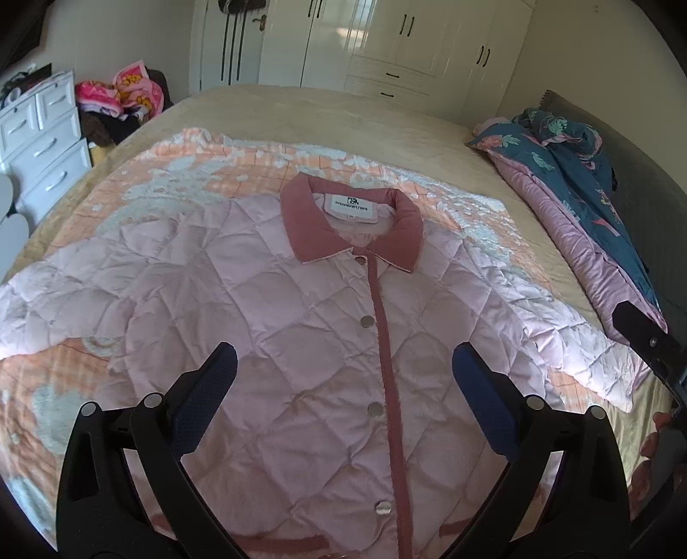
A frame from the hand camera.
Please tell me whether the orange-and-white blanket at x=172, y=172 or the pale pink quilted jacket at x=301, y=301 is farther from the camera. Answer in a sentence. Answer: As for the orange-and-white blanket at x=172, y=172 and the pale pink quilted jacket at x=301, y=301, the farther away is the orange-and-white blanket.
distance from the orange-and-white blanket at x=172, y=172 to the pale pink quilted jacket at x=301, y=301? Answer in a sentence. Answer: In the real scene, the orange-and-white blanket at x=172, y=172 and the pale pink quilted jacket at x=301, y=301 are separated by 411 mm, point to point.
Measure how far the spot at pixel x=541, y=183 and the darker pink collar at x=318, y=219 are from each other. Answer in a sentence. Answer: Taking depth into account, the spot at pixel x=541, y=183 and the darker pink collar at x=318, y=219 are 809 mm apart.
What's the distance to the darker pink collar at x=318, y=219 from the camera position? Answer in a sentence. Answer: Seen from the camera, the darker pink collar at x=318, y=219 lies at a depth of 365 mm.
